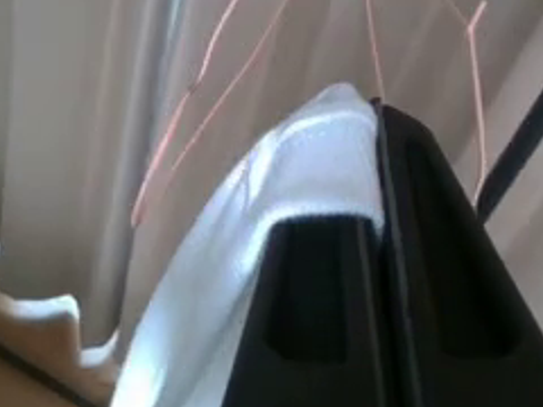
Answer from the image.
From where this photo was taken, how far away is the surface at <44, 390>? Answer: 1.44 metres.
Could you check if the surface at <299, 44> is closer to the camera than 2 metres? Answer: Yes.
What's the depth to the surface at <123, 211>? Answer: 1.16 metres.
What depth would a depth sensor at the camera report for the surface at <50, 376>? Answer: 1.45 metres.
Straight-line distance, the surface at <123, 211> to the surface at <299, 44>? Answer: 0.45 metres.
